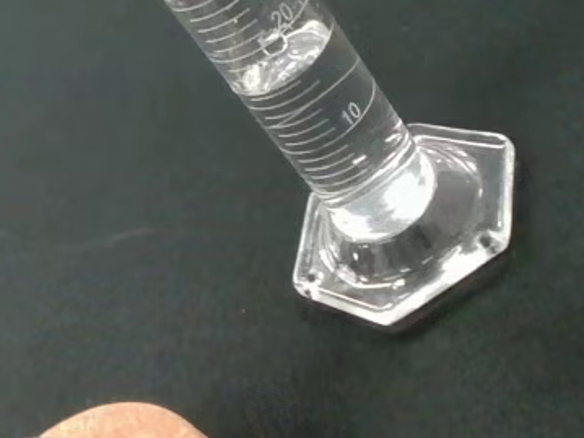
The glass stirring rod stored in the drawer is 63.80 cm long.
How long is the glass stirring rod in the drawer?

The glass stirring rod is 63.80 cm long.

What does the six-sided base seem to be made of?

Clear glass or plastic

How far back from the lens is the spot at pixel (443, 61)? Roughly is fine.

About 29 centimeters

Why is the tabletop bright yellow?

It isn't yellow; it's dark, nearly black.

How far away does the graduated cylinder seen at (300, 85) sit from the point where this was shot? Roughly is fine.

About 21 centimeters

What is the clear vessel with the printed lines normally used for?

It is normally used for measuring the volume of liquids.

